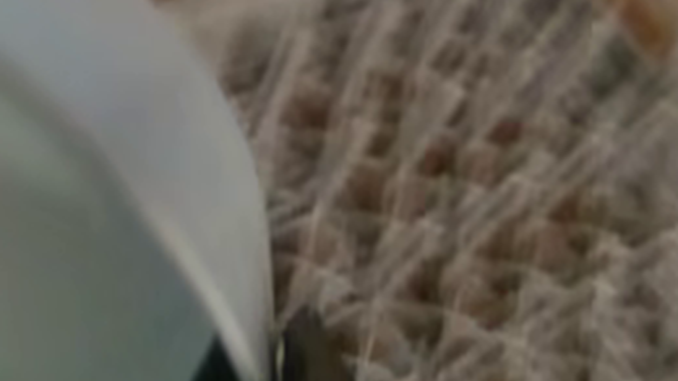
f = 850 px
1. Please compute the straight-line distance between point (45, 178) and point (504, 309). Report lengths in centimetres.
around 32.9 cm
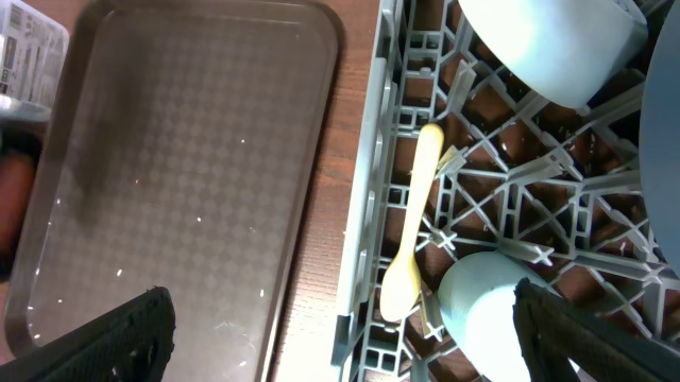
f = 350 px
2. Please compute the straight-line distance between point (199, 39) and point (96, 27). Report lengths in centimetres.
around 13.3 cm
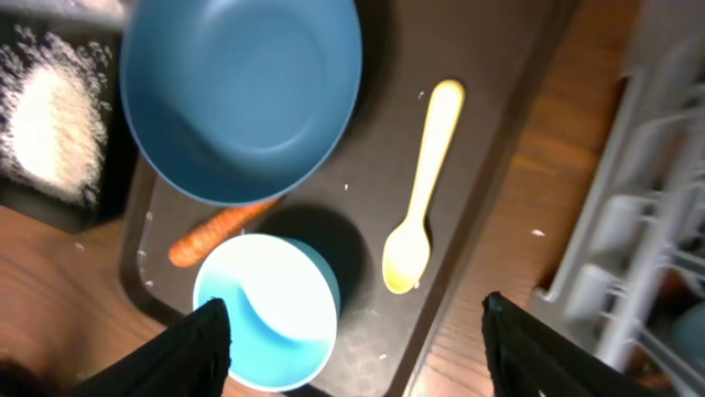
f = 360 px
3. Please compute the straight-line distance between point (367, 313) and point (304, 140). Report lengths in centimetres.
around 15.1 cm
